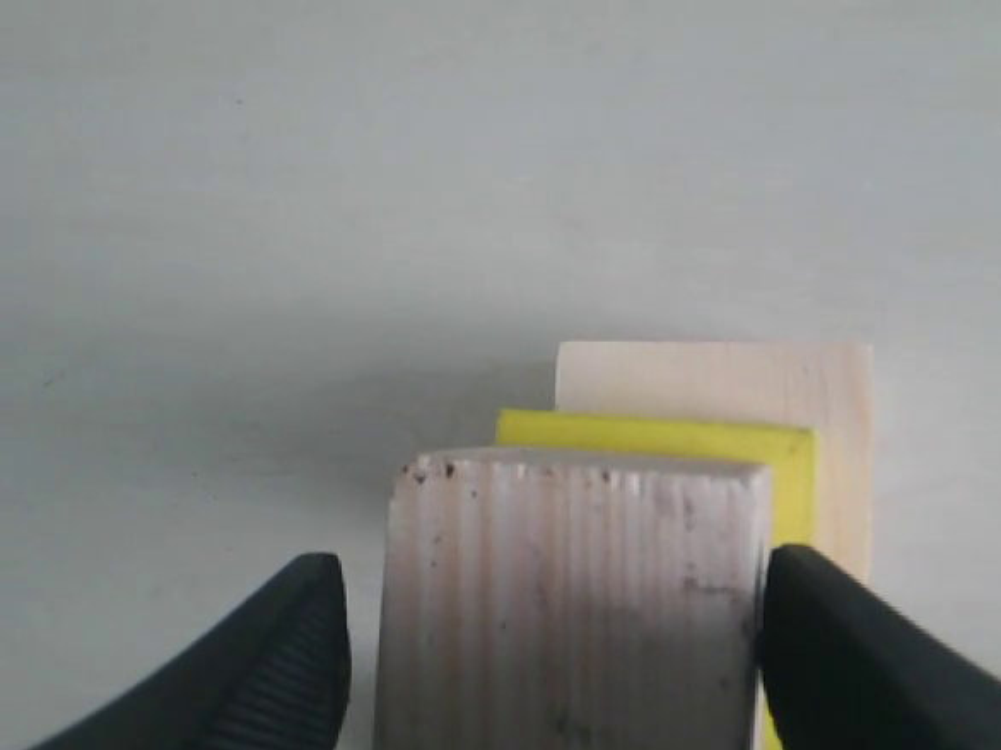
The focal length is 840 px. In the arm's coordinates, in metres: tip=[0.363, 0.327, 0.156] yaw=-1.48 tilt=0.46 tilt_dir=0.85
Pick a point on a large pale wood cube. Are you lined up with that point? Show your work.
Large pale wood cube: pixel (567, 673)
Spot straight below the gripper: (554, 613)
Offset right in the image ≈ 0.007 m
Offset up in the image ≈ -0.002 m
Image right, in the arm's axes = (cos(yaw), sin(yaw)) = (cos(-1.48), sin(-1.48)) = (0.091, -0.996)
Image up, in the arm's axes = (-sin(yaw), cos(yaw)) = (0.996, 0.091)
Move = offset right * image right + offset up * image up = 0.007 * (0.091, -0.996) + (-0.002) * (0.996, 0.091) = (-0.001, -0.007) m
Target = tip + move = (0.363, 0.327) + (-0.001, -0.007) = (0.362, 0.320) m
Length of the move = sqrt((-0.001)^2 + (-0.007)^2) = 0.007 m
Lined up (within 0.02 m)? 0.007 < 0.02, so yes
